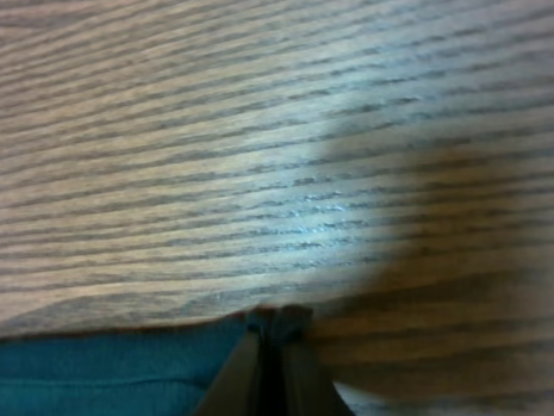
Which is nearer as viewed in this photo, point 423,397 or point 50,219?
point 423,397

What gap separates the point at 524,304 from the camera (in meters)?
0.085

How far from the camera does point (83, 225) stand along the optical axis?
0.112 meters

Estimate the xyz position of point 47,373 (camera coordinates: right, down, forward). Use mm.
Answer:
(-70, 51, 117)

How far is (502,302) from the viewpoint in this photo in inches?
3.38

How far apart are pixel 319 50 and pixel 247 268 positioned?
0.057 metres

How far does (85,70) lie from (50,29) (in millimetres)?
17

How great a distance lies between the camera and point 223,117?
99mm

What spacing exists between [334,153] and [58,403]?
0.112 metres

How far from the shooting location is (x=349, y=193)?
0.092m

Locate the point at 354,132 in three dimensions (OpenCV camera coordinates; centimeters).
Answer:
(1.8, -1.8, 9.1)

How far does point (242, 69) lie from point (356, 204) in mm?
44

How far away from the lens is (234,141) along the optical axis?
0.099 metres

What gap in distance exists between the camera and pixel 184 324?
0.107 metres

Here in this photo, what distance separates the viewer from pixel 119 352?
110 mm

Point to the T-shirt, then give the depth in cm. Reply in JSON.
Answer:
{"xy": [61, 372], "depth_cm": 11.6}
